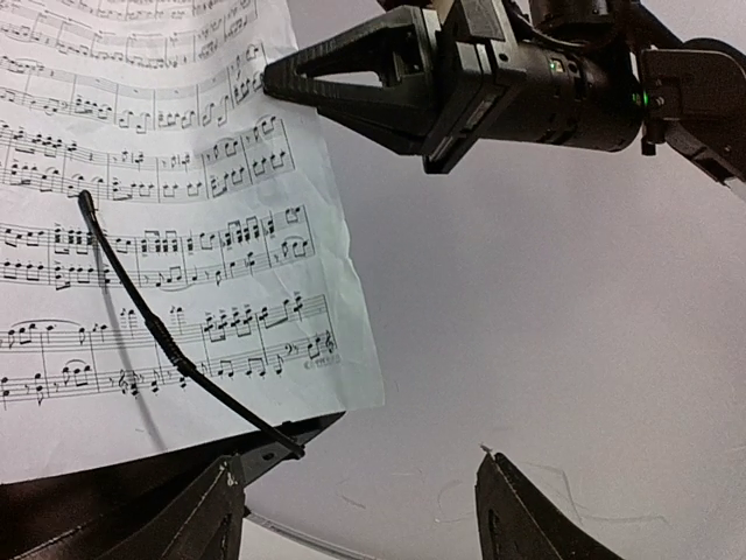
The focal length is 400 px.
Q1. What would it take, sideways and vertically, for the arm to point at the page? I need it in millimetres. No need to be exact.
A1. 101 mm left; 94 mm up

Q2. Advance the TCP 200 mm along its approach direction: would it remain short of the page?
A2. no

